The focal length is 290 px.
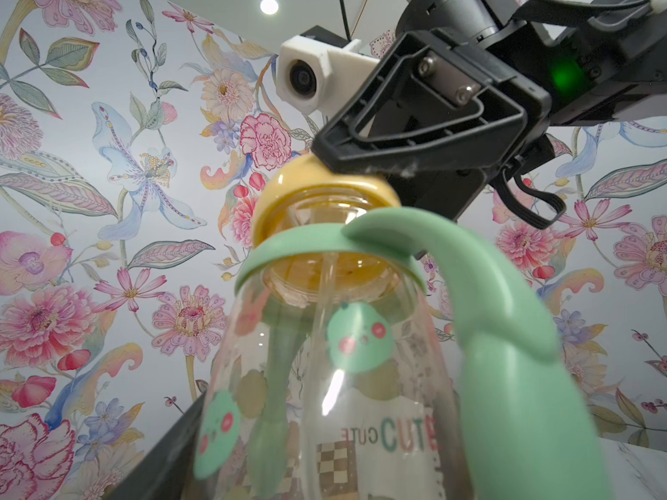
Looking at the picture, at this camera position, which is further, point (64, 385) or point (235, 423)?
point (64, 385)

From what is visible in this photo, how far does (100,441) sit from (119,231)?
32.4cm

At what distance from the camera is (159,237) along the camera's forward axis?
1.875ft

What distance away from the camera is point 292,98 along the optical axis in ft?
0.576

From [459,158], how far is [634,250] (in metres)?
0.648

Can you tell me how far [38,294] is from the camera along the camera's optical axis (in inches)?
17.36

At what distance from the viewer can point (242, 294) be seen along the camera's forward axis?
87 millimetres

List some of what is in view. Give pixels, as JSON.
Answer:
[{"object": "bottle", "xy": [328, 395]}]

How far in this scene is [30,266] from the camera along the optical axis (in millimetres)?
437

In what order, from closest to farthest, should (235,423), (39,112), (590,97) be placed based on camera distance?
(235,423) < (590,97) < (39,112)

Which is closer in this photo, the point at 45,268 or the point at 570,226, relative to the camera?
the point at 45,268

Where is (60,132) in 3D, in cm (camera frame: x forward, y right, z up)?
(47.9, -45.4, 18.4)

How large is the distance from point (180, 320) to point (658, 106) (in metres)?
0.687

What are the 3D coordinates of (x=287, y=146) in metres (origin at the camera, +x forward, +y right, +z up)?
(0.838, -0.134, 0.282)

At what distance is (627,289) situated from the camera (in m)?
0.530

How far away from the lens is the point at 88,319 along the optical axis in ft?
1.575

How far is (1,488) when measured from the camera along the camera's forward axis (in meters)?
0.392

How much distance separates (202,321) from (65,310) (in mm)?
221
